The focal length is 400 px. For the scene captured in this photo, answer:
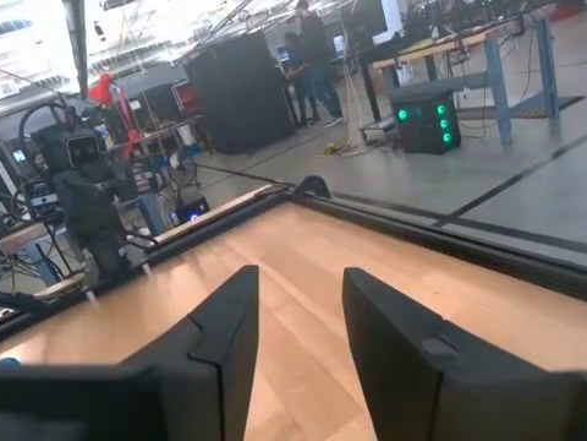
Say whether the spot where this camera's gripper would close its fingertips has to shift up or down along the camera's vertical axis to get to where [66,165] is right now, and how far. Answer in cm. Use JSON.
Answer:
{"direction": "up", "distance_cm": 10.3}

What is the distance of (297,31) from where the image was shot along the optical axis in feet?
16.18

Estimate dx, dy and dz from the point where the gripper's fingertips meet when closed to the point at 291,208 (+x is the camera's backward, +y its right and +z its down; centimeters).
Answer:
(-68.4, -0.8, -4.2)

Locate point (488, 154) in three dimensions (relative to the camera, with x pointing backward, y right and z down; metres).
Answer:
(-3.036, 1.448, -0.489)

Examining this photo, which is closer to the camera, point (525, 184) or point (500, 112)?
point (525, 184)

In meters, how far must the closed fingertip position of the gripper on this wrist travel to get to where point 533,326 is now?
0.30

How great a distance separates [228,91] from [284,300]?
4.89 metres

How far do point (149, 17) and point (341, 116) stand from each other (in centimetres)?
258.9

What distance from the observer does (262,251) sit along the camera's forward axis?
64.8 centimetres

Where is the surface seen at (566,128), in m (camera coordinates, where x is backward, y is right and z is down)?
(-3.043, 2.016, -0.685)

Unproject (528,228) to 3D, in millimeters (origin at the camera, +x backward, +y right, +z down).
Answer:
(-2000, 1146, 39)

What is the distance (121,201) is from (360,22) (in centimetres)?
439.8

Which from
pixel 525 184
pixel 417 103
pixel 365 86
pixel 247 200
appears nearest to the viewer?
pixel 247 200

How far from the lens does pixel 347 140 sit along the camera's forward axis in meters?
4.59

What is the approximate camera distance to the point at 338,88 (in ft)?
15.93

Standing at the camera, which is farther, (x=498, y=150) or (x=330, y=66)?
(x=330, y=66)

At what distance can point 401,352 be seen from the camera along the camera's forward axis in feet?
0.23

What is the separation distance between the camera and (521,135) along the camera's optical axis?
318.1 cm

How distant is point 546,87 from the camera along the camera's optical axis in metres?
3.29

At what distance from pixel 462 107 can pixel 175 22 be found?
3.39m

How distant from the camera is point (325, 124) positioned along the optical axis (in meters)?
5.24

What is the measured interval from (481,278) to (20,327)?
0.74 metres

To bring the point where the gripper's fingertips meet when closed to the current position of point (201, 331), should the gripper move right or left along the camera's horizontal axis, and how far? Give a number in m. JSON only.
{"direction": "left", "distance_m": 0.018}

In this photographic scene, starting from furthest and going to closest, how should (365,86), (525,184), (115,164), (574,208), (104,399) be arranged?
(365,86) → (525,184) → (574,208) → (115,164) → (104,399)

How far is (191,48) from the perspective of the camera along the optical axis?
4.77 metres

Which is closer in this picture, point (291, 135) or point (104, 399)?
point (104, 399)

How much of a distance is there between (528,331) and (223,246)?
51.3cm
